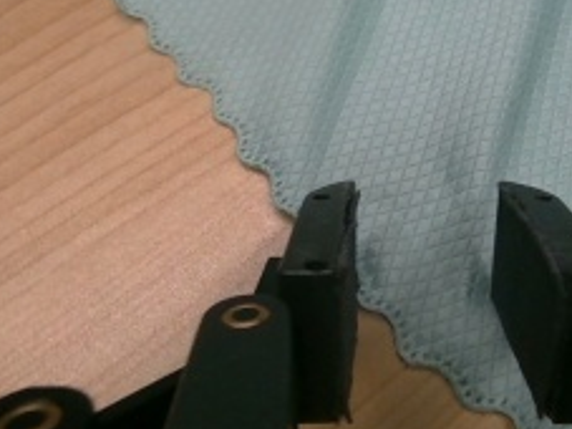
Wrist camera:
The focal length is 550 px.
- greater camera distance (pixel (195, 18), pixel (381, 346)): pixel (195, 18)
- pixel (49, 203) z distance from camera: 127 mm
- the cloth at (543, 46) depth estimate: 120 mm
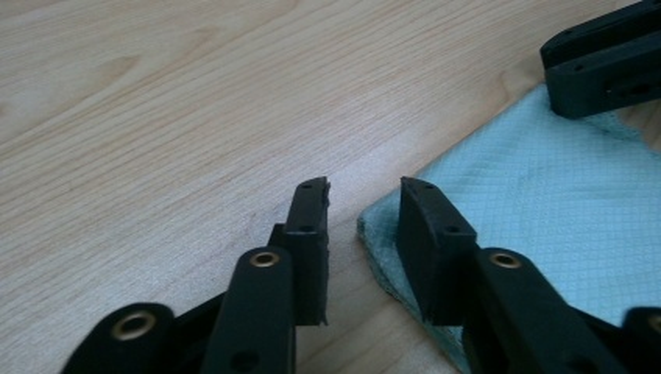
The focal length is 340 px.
- greater camera distance (the cloth at (546, 211), pixel (208, 134)): pixel (208, 134)
- pixel (139, 111) z distance from camera: 128 mm
- pixel (192, 175) depth estimate: 117 mm
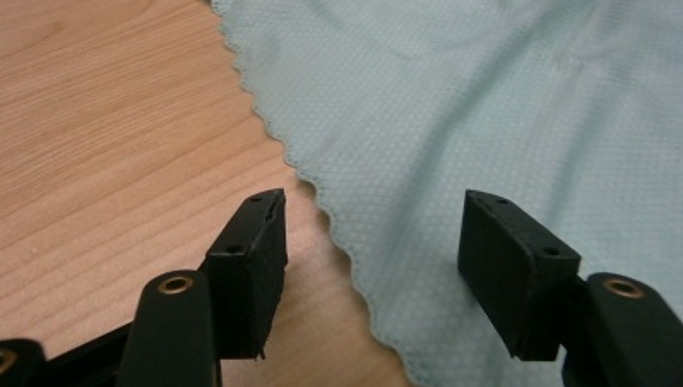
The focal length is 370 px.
- greater camera distance (pixel (394, 161), pixel (144, 21)): pixel (144, 21)
- the cloth at (488, 95) z distance from camera: 151 mm
- pixel (389, 214) depth estimate: 106 mm
